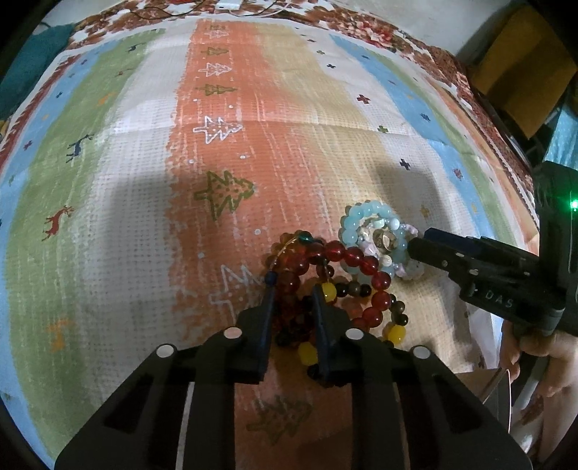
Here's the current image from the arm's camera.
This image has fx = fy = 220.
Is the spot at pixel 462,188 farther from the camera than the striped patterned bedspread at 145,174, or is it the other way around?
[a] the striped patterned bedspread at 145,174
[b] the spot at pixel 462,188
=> b
